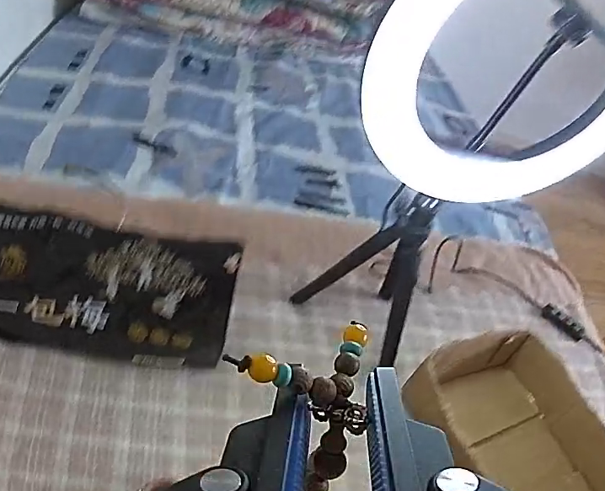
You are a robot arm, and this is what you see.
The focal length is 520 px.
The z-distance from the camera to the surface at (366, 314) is fifty-eight centimetres.
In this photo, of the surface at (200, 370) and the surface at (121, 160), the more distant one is the surface at (121, 160).
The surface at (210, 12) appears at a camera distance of one hundred four centimetres.
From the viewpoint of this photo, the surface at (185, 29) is one hundred six centimetres away.
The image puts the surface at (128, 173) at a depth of sixty-six centimetres.
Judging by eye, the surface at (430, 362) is forty-six centimetres from the camera.
